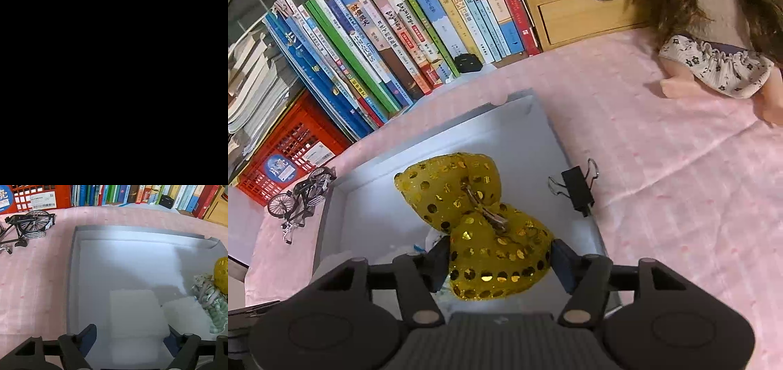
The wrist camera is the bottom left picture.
[request] Which object has the greater depth, the white foam block at pixel [133, 312] or the grey tray at pixel [73, 275]?
[reply] grey tray
[request] Taking depth into account, what's the distance between the spot at [23, 331] and the white foam block at pixel [133, 312] in centimeters? Number only.
[reply] 15
[request] I want to know how far the spot at [16, 302] is from the camera. Report lengths in centimeters. Number only.
[reply] 19
